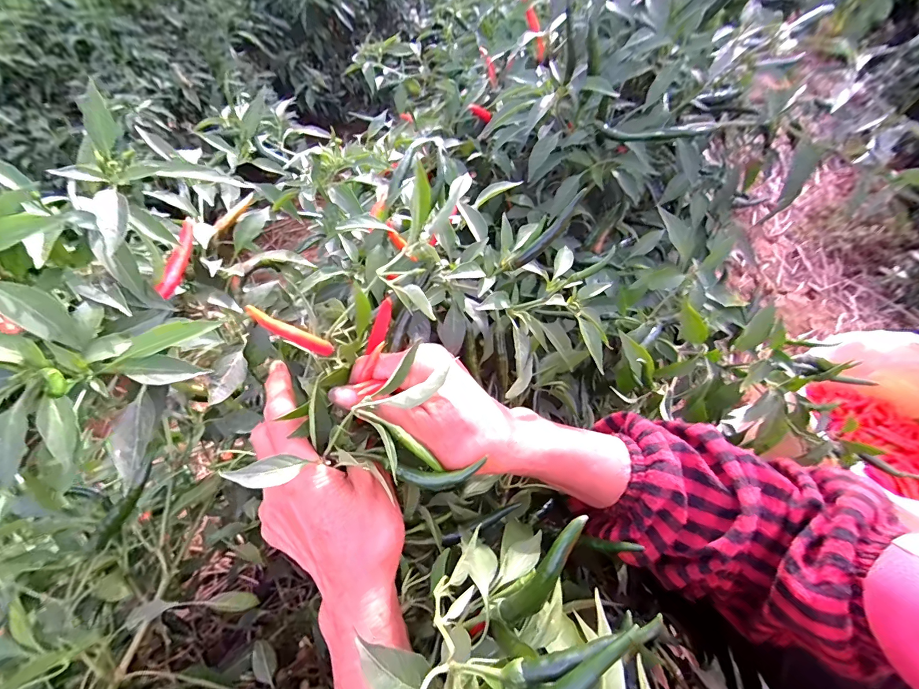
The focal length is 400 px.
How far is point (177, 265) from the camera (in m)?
0.270
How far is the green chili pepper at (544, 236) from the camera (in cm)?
27.5
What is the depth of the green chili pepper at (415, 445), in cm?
23.5
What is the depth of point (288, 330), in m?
0.234
